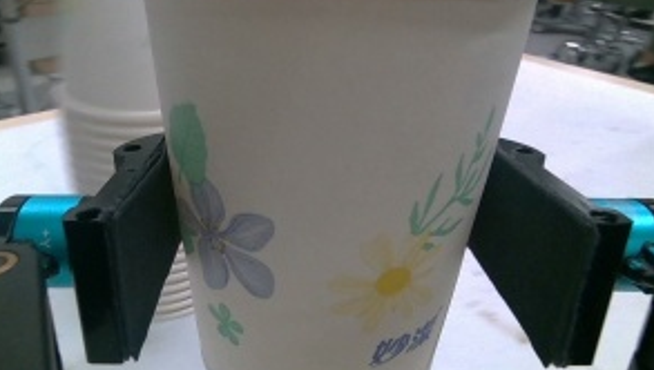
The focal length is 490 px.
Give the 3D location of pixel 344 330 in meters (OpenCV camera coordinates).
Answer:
(0.003, 0.025, 0.085)

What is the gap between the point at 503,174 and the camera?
3.65 inches

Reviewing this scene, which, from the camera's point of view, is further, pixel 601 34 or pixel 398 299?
pixel 601 34

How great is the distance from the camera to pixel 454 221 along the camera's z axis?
0.271 ft

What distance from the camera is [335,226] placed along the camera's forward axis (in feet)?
0.242

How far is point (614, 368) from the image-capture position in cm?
22.3

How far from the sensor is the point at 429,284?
0.087m

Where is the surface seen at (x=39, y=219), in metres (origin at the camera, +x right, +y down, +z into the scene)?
(-0.047, 0.006, 0.075)

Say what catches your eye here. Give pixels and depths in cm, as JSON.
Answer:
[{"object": "cup", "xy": [331, 172], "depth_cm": 6.9}]

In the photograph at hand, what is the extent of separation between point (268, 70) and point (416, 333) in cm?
5.7

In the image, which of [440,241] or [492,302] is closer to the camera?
[440,241]

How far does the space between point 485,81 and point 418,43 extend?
0.014 meters

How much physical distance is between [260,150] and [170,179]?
3.0 cm

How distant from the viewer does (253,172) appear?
0.072m

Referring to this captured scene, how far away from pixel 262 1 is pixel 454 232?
49 mm

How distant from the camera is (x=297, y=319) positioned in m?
0.084

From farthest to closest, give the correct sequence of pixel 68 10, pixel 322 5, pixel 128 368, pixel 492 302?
pixel 492 302 > pixel 128 368 > pixel 68 10 > pixel 322 5

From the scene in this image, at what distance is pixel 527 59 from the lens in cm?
70.4
